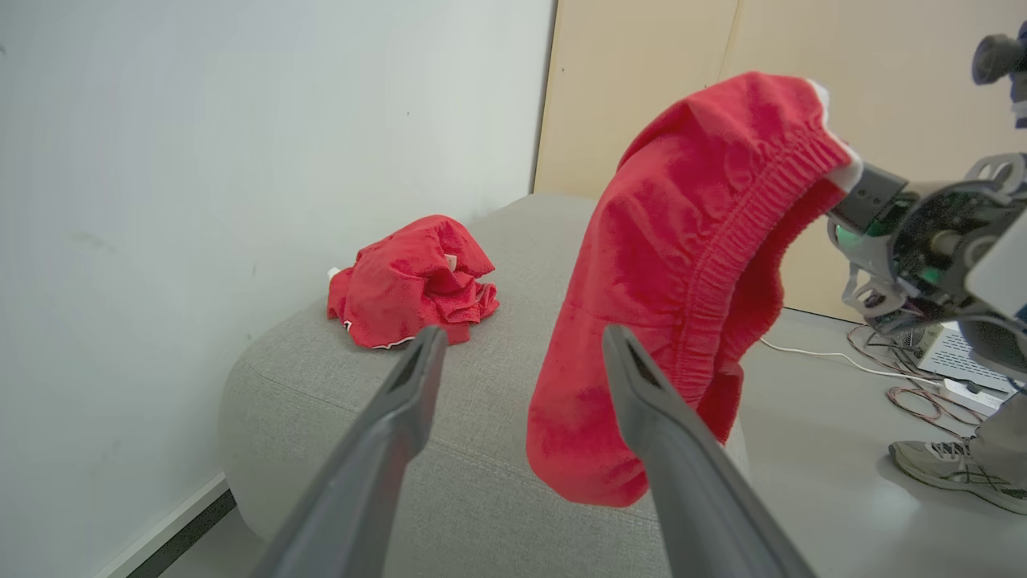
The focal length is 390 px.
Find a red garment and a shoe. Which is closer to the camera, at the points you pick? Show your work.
Red garment: pixel (722, 185), depth ≈ 15.0 cm
Shoe: pixel (939, 464), depth ≈ 75.3 cm
Depths: 15.0 < 75.3
Closer: red garment
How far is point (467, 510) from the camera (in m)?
0.325
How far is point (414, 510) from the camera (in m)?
0.337
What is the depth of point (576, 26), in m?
1.316
